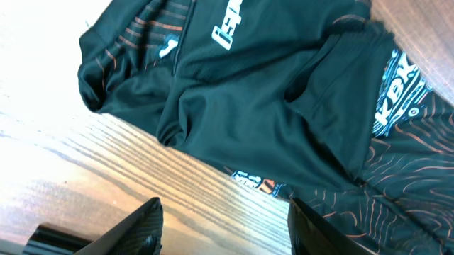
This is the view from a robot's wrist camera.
For alignment with the fabric at (281, 81), how should the TCP move across and up or down in its own frame? Roughly is fine.
You'd go 4 centimeters right and 3 centimeters up.
Along the approach vector, what's the offset from the TCP to the fabric at (281, 81)? Roughly is fine.
Close to 11 centimeters.
